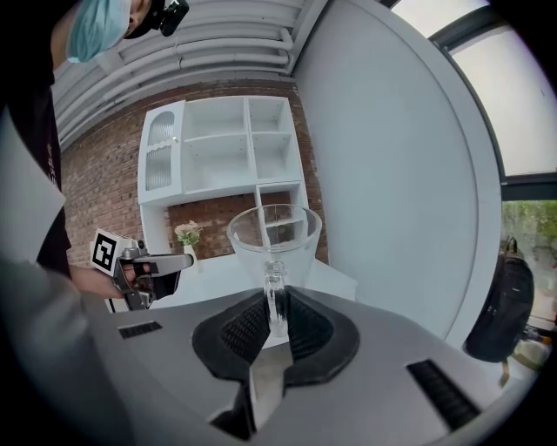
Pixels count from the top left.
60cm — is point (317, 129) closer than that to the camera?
No.

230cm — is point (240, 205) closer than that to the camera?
Yes.

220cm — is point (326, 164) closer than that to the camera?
Yes.

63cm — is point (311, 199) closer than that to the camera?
No.

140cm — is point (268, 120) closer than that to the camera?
Yes.

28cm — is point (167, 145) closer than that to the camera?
No.

